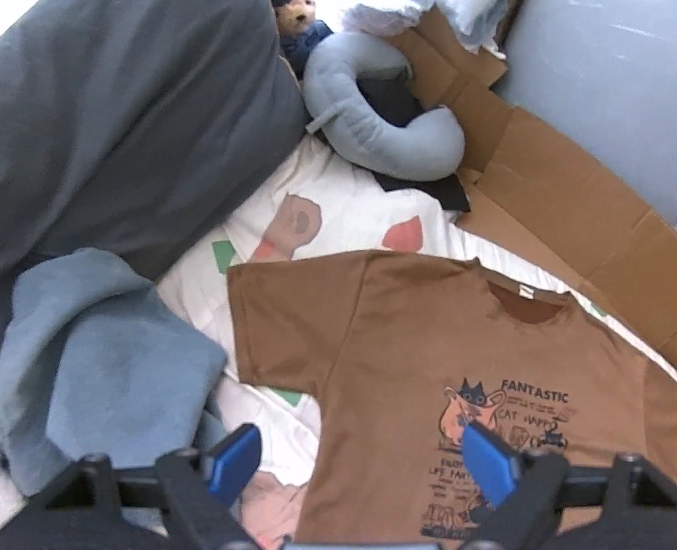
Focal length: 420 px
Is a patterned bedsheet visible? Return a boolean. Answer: true
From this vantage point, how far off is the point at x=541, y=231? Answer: Roughly 75.4 cm.
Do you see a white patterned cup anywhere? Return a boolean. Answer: false
